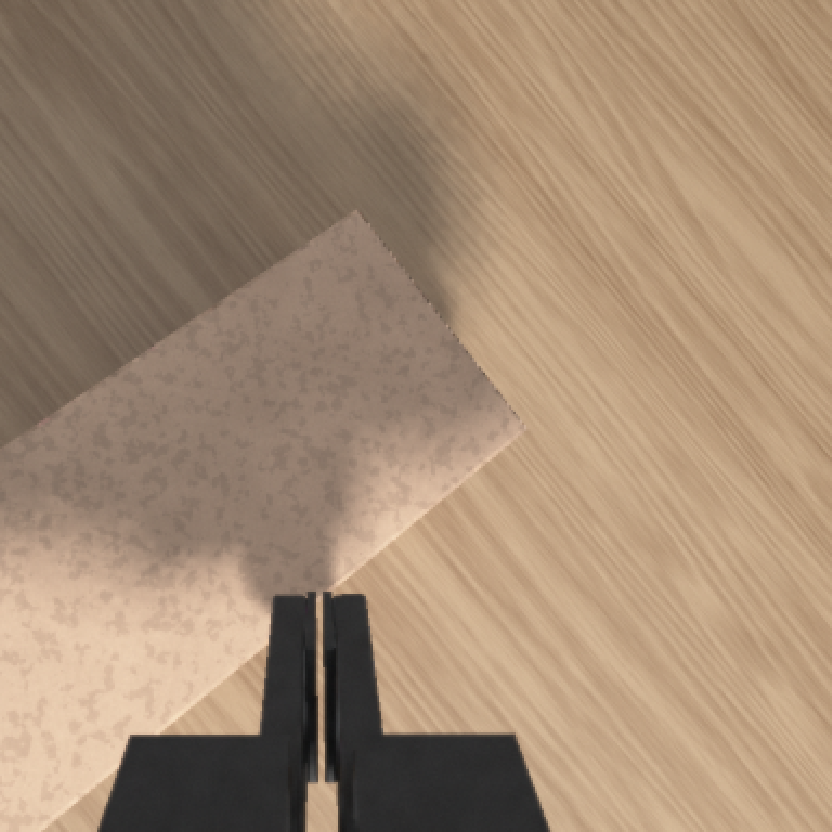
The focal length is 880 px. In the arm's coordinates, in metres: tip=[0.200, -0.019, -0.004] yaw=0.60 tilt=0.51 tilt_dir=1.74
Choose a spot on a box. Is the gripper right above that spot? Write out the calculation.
Box: pixel (163, 525)
Going straight down, the gripper lands at: (253, 637)
Gap right in the picture ≈ -0.021 m
Gap up in the picture ≈ 0.019 m
Picture right, in the arm's axes = (cos(yaw), sin(yaw)) = (cos(0.60), sin(0.60)) = (0.825, 0.565)
Picture up, in the arm's axes = (-sin(yaw), cos(yaw)) = (-0.565, 0.825)
Move = gap right · picture right + gap up · picture up = -0.021 · (0.825, 0.565) + 0.019 · (-0.565, 0.825) = (-0.028, 0.004) m
Goal = tip + move = (0.200, -0.019) + (-0.028, 0.004) = (0.172, -0.015) m
Length of the move = √((-0.028)² + 0.004²) = 0.028 m
Lined up (within 0.02 m)? 0.028 ≥ 0.02, so no
